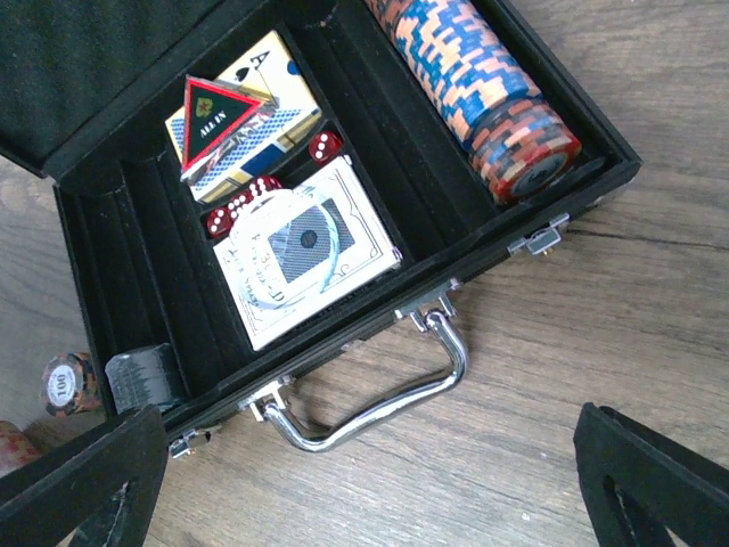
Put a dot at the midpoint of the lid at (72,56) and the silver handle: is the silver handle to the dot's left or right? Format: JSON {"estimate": "right"}
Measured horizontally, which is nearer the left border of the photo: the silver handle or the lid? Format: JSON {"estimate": "the lid"}
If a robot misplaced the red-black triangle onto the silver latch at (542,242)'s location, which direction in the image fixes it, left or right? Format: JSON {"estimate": "left"}
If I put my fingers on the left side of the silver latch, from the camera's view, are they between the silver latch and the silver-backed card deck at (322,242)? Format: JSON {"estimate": "yes"}
